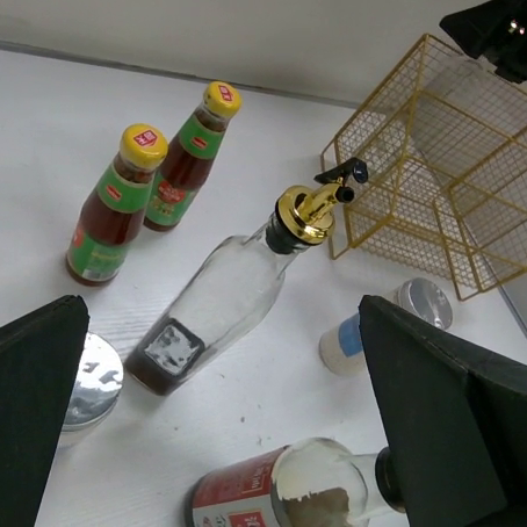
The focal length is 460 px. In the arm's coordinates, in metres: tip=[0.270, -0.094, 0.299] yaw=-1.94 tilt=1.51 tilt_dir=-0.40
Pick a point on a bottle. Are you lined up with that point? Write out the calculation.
Bottle: pixel (183, 172)
Going straight down, the gripper lands at: (74, 463)
Offset right in the picture ≈ 0.038 m
Offset up in the picture ≈ 0.249 m
Picture right, in the arm's axes = (cos(yaw), sin(yaw)) = (cos(-1.94), sin(-1.94)) = (-0.361, -0.933)
Picture up, in the arm's axes = (-sin(yaw), cos(yaw)) = (0.933, -0.361)
Move = offset right × picture right + offset up × picture up = 0.038 × (-0.361, -0.933) + 0.249 × (0.933, -0.361) = (0.219, -0.125) m
Target = tip + move = (0.270, -0.094) + (0.219, -0.125) = (0.489, -0.219) m
Distance to move = √(0.219² + (-0.125)²) = 0.252 m
Lined up (within 0.02 m)? 0.252 ≥ 0.02, so no
